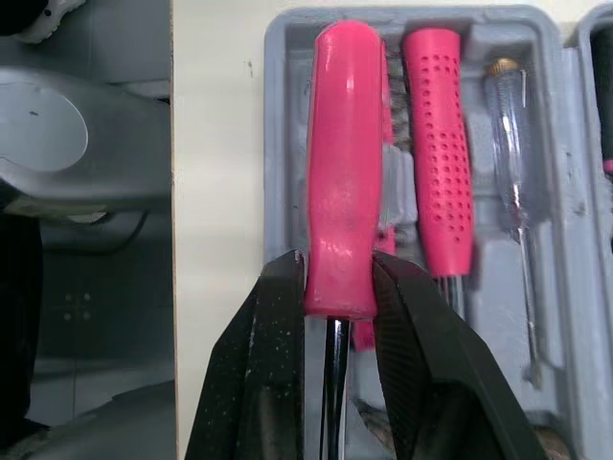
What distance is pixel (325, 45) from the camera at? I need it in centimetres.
10.3

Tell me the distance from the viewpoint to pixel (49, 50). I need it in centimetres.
88.4

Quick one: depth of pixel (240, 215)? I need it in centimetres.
16.0

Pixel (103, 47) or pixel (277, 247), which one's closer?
pixel (277, 247)

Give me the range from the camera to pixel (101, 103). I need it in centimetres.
25.4

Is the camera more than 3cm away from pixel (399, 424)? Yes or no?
yes

